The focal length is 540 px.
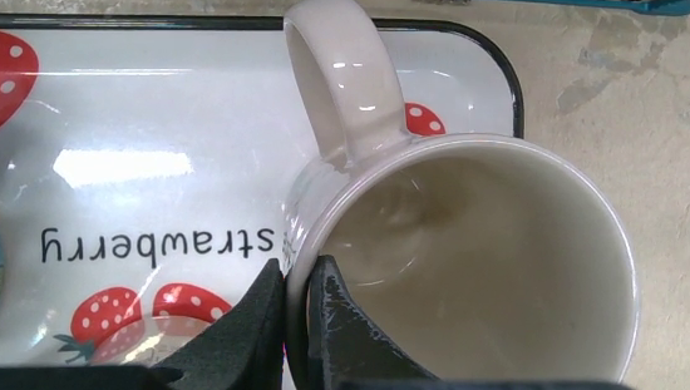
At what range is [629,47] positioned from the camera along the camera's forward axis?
29.0 centimetres

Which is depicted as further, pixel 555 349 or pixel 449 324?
pixel 449 324

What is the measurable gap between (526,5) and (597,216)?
0.174 m

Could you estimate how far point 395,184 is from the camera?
0.190 metres

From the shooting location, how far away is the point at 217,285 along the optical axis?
261 millimetres

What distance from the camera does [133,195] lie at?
25.0 centimetres

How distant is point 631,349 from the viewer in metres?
0.142

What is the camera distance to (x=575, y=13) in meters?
0.282

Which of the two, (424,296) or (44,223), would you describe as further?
(44,223)

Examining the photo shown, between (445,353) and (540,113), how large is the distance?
0.513ft

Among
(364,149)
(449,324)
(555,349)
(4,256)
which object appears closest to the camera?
(364,149)

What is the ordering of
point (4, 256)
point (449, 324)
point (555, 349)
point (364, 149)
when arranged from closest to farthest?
1. point (364, 149)
2. point (555, 349)
3. point (449, 324)
4. point (4, 256)

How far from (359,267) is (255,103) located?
101mm

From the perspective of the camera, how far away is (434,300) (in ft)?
0.637

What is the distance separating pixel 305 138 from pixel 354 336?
0.179 m

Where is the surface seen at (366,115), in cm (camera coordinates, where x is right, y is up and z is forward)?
(0.5, 2.0, 13.7)

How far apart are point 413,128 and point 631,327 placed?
15.0cm

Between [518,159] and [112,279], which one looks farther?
[112,279]

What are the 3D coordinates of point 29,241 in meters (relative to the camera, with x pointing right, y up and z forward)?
(-0.145, -0.021, 0.244)

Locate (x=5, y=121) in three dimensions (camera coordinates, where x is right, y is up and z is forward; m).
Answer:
(-0.153, 0.033, 0.236)

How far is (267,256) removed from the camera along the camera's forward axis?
26.4 cm

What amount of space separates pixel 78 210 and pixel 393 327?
15.5 centimetres

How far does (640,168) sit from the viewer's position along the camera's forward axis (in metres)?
0.299
